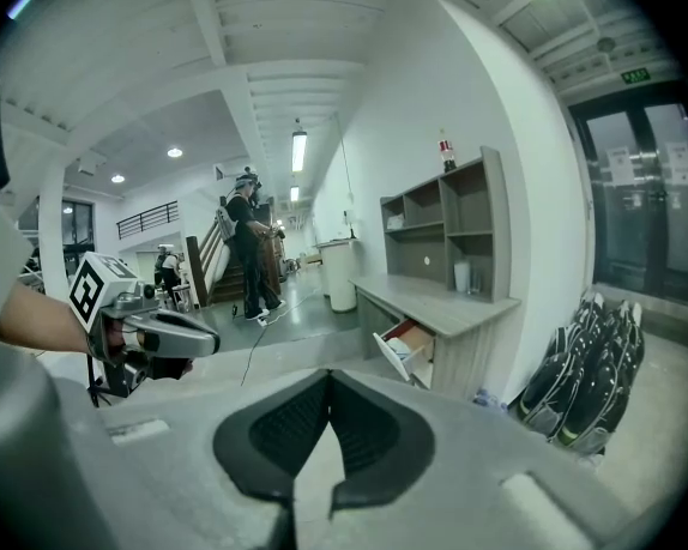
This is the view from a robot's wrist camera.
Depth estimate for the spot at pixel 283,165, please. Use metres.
3.399
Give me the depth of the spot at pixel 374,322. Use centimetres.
146.5
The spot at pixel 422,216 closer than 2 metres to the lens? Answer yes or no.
Yes.
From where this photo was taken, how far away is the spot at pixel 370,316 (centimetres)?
144.8
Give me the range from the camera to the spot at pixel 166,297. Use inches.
106.2
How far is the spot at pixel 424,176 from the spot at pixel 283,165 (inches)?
135.2
